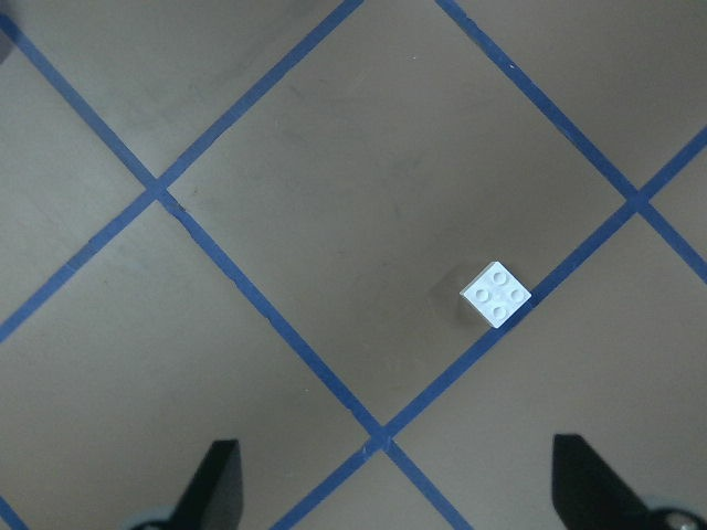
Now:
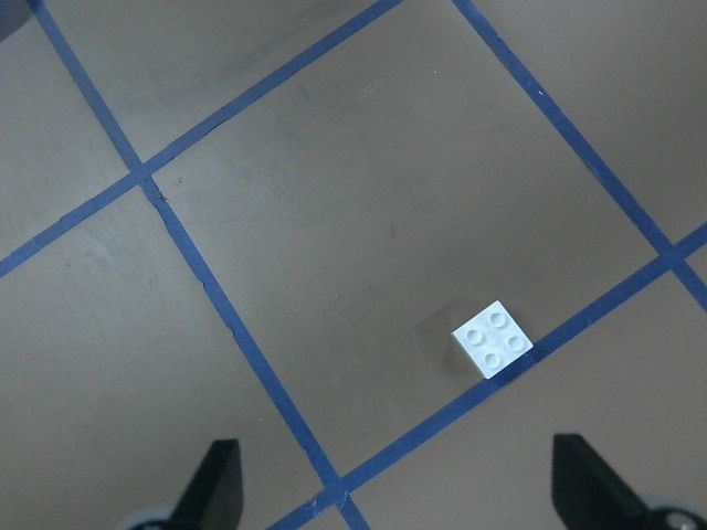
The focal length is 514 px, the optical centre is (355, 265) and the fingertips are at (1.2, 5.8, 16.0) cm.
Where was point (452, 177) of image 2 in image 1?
[443, 155]
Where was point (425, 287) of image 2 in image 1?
[433, 257]
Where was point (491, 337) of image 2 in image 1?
[495, 293]
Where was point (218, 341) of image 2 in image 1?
[257, 330]
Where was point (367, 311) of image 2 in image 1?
[385, 285]
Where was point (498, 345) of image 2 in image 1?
[502, 299]
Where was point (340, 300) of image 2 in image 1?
[360, 279]
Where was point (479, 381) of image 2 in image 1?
[488, 329]
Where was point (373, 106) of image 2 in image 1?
[363, 97]
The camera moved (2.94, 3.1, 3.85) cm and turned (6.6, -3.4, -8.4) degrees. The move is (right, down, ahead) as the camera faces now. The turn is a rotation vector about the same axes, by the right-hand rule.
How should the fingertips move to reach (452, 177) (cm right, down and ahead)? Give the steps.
Same point in image 1: (443, 155)
Lens distortion: small
Without the rotation = (443, 155) rotated by (-6.6, 3.4, 8.4) degrees = (484, 231)
Disparity in y = 231 - 177 = 54 px
Pixels from centre = 231 - 265 = -34 px
Depth = (focal length × move down - pixels from centre × move ahead) / disparity = (514 × 3.1 - (-34) × 3.85) / 54 = (1593.4 - (-130.9)) / 54 = 1724.3 / 54 = 31.9 cm
Right of the camera = (x - centre x) × depth / focal length = (452 - 355) × 31.9 / 514 = 6.0 cm
Down from the camera = (y - centre y) × depth / focal length = (177 - 265) × 31.9 / 514 = -5.5 cm
Offset = (right, down, depth) - fingertips = (6.0, -5.5, 31.9) - (1.2, 5.8, 16.0) = (4.8, -11.3, 15.9) cm
Would closing now pinch that exact spot? no
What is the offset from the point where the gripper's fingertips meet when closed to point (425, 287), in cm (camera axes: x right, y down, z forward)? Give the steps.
Same point in image 1: (433, 257)
Lens distortion: small
Without the rotation = (433, 257) rotated by (-6.6, 3.4, 8.4) degrees = (461, 330)
Disparity in y = 330 - 287 = 43 px
Pixels from centre = 330 - 265 = 65 px
Depth = (focal length × move down - pixels from centre × move ahead) / disparity = (514 × 3.1 - 65 × 3.85) / 43 = (1593.4 - 250.25) / 43 = 1343.15 / 43 = 31.2 cm
Right of the camera = (x - centre x) × depth / focal length = (425 - 355) × 31.2 / 514 = 4.2 cm
Down from the camera = (y - centre y) × depth / focal length = (287 - 265) × 31.2 / 514 = 1.3 cm
Offset = (right, down, depth) - fingertips = (4.2, 1.3, 31.2) - (1.2, 5.8, 16.0) = (3.0, -4.5, 15.2) cm
Would closing now pinch that exact spot? no
